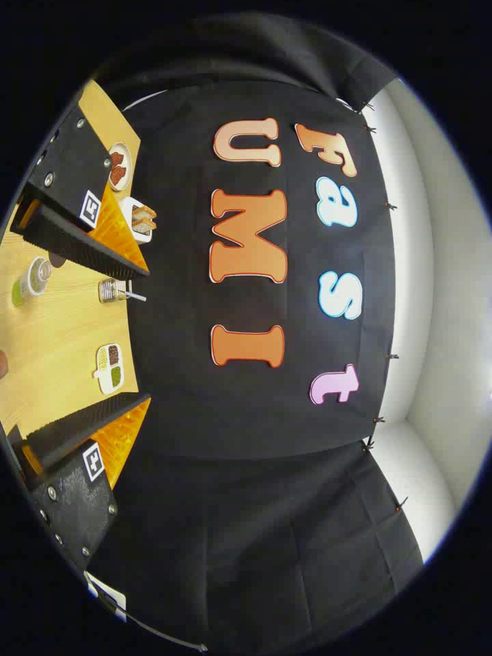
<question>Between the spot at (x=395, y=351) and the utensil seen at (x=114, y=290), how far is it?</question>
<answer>Best guess: 1598mm.</answer>
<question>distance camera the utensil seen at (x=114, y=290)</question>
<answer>Somewhere near 545mm.</answer>
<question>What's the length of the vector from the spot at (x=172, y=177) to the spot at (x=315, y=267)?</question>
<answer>Looks like 704mm.</answer>
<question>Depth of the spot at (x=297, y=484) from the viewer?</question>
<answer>The spot at (x=297, y=484) sits about 773mm away.</answer>
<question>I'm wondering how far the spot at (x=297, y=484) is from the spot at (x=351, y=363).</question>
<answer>Best guess: 587mm.</answer>
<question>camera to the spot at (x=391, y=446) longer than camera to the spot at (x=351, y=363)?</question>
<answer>yes</answer>
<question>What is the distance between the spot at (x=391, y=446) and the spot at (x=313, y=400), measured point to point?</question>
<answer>Somewhere around 988mm.</answer>
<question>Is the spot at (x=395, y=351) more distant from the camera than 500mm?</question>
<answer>yes</answer>
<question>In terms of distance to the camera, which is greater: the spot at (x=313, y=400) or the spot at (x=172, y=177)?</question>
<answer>The spot at (x=313, y=400) is further away.</answer>
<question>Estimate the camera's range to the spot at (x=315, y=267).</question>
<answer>757mm or so.</answer>
